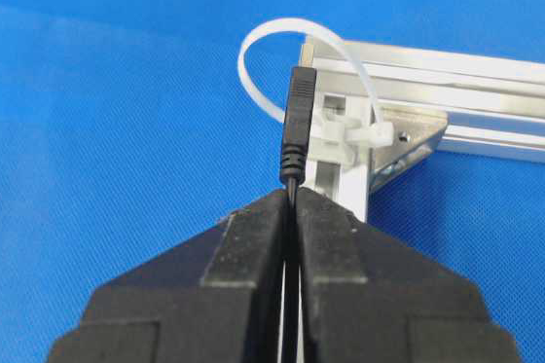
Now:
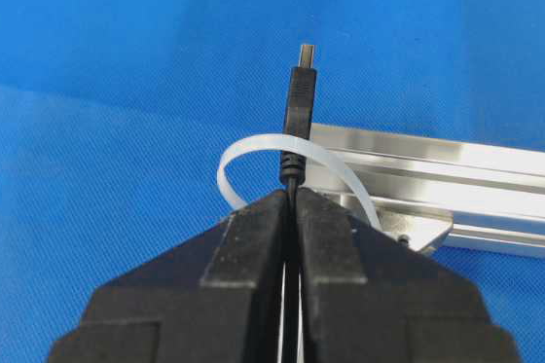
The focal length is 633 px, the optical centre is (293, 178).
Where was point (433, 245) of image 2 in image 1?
[429, 144]
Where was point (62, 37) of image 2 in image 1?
out of view
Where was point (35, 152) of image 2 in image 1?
[67, 70]
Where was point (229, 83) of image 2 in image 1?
[243, 10]
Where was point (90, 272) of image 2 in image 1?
[122, 171]
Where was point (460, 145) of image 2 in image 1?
[454, 55]
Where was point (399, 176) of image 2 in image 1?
[399, 82]
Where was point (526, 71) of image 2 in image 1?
out of view
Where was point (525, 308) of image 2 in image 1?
[511, 202]
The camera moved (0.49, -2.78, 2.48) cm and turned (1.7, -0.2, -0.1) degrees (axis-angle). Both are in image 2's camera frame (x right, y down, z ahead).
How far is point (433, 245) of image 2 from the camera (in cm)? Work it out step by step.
Match in image 1: (429, 144)
Lens distortion: small
Corrected for the turn = (429, 144) rotated by (-1.7, 0.2, 0.1) degrees = (431, 163)
Disparity in y = 163 - 245 = -82 px
Pixels from centre = 163 - 178 = -15 px
Depth = (focal length · move down - pixels from centre · move ahead) / disparity = (633 · (-2.78) - (-15) · 2.48) / (-82) = (-1759.74 - (-37.2)) / (-82) = -1722.54 / (-82) = 21.0 cm
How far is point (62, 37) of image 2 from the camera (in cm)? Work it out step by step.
Match in image 1: out of view, so can't triangulate
Depth ≈ 27.4 cm
